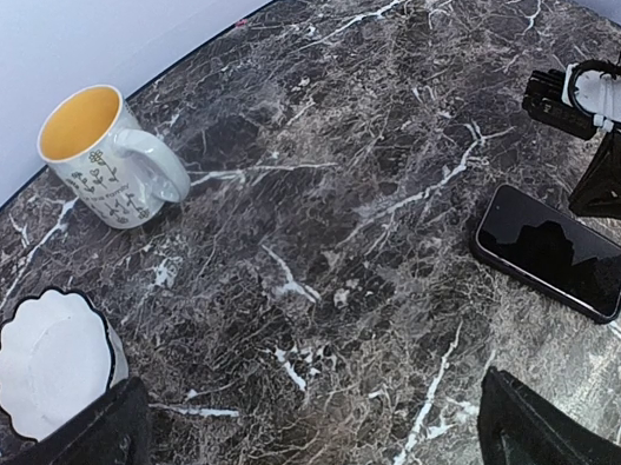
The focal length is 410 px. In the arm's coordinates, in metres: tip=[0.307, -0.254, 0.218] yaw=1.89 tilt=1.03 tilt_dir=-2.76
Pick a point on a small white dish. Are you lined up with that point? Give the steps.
Small white dish: at (53, 360)
Spot straight below the gripper: (343, 425)
Error right in the picture ≈ -0.258 m
Error up in the picture ≈ 0.036 m
Picture right, in the arm's axes = (cos(yaw), sin(yaw)) = (cos(1.89), sin(1.89)) = (-0.314, 0.949)
Picture up, in the arm's axes = (-sin(yaw), cos(yaw)) = (-0.949, -0.314)
Move = error right * picture right + error up * picture up = -0.258 * (-0.314, 0.949) + 0.036 * (-0.949, -0.314) = (0.047, -0.256) m
Target = tip + move = (0.307, -0.254) + (0.047, -0.256) = (0.354, -0.510) m
Distance to move = sqrt(0.047^2 + (-0.256)^2) = 0.260 m
Lined up (within 0.02 m)? 0.260 >= 0.02, so no
